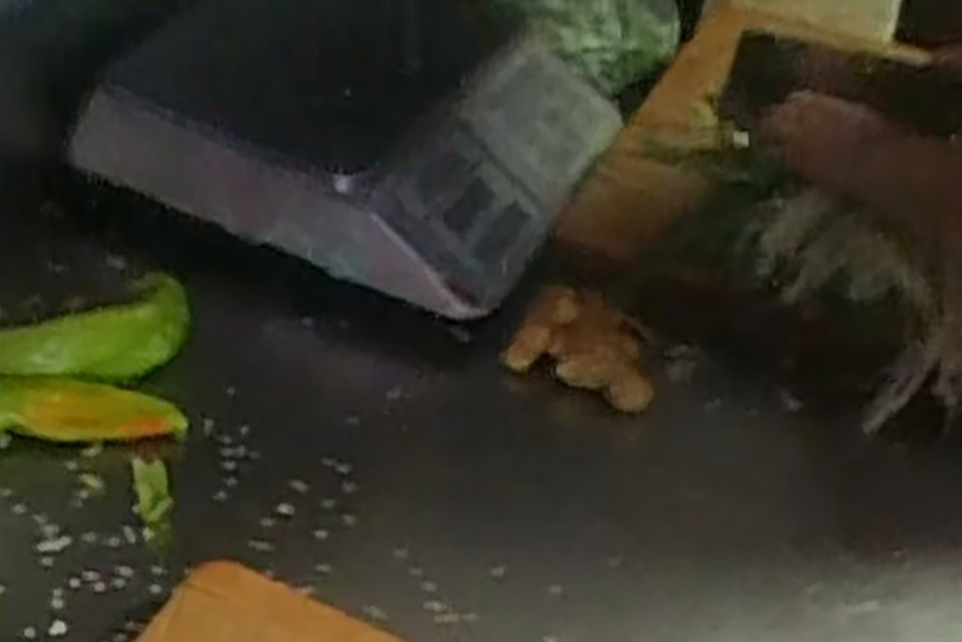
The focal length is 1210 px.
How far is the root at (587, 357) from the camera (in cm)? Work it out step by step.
Opposite edges: (511, 339), (654, 393)
Real span ≈ 10.6 cm
Span in pixels = √((654 - 511)² + (393 - 339)²) = 153 px
Depth = focal length · real span / span in pixels = 1210 · 10.6 / 153 = 83.8 cm
